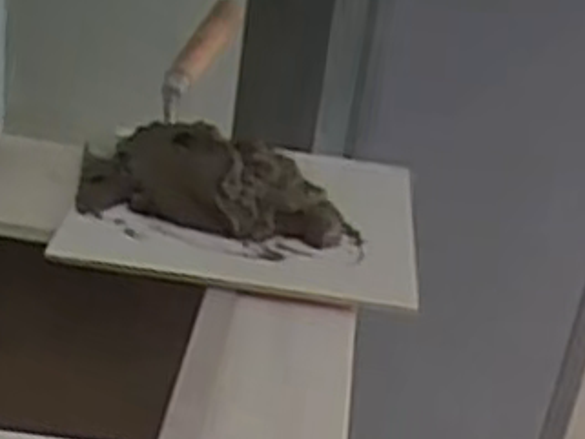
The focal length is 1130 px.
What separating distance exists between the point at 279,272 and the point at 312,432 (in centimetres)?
23.2

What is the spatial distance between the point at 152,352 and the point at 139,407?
45mm

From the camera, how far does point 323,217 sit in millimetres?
1018

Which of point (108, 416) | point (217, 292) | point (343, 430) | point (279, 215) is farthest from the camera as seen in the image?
point (279, 215)

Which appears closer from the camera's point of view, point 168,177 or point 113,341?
point 113,341

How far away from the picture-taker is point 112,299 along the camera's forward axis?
0.893 m

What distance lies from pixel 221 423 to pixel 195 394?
37mm

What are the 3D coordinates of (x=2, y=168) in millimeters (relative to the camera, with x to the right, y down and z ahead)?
(-278, -49, 1066)

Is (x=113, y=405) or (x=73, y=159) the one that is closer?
(x=113, y=405)

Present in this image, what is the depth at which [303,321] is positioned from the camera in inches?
34.86

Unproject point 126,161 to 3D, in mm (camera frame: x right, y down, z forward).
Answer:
(-154, -54, 1041)

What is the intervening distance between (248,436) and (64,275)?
9.90 inches

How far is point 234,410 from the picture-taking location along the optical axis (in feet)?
2.494

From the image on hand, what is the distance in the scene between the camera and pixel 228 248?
94.9cm

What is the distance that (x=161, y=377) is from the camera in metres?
0.797

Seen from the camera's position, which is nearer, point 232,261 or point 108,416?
point 108,416

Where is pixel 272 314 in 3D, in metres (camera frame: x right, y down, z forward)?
(-0.016, 0.075, 0.885)

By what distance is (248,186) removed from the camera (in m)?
1.005

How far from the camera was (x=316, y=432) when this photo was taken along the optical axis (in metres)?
0.722

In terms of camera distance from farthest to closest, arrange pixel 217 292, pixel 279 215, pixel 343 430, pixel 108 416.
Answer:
pixel 279 215 > pixel 217 292 > pixel 108 416 > pixel 343 430

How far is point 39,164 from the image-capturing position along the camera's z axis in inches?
41.99

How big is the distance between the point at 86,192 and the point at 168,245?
12.2 centimetres
